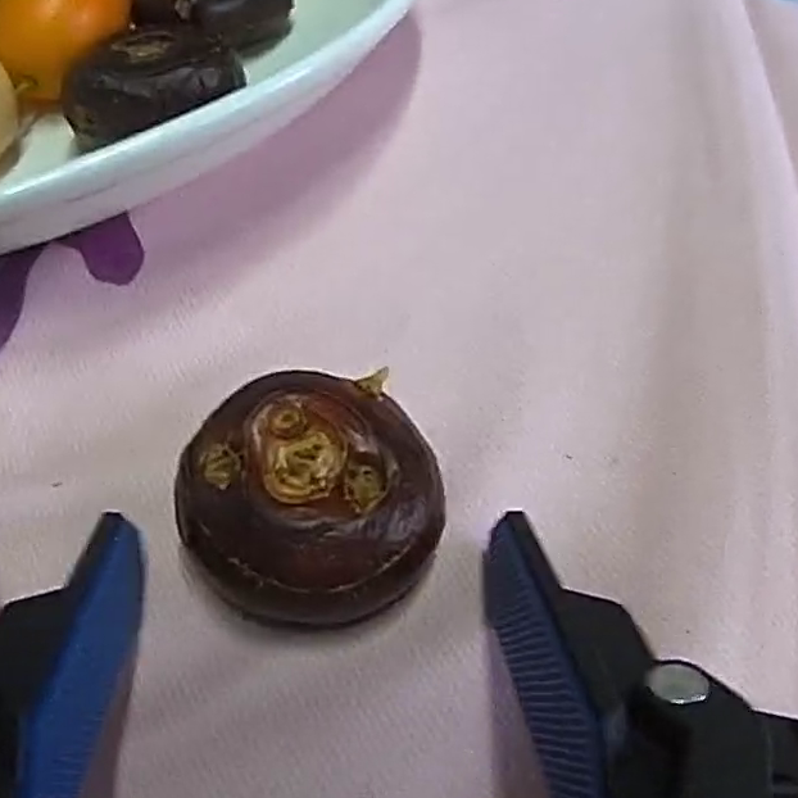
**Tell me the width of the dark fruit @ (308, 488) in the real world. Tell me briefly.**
Roughly 1.6 inches.

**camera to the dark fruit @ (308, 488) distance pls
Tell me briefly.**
The camera is 4.4 inches from the dark fruit @ (308, 488).

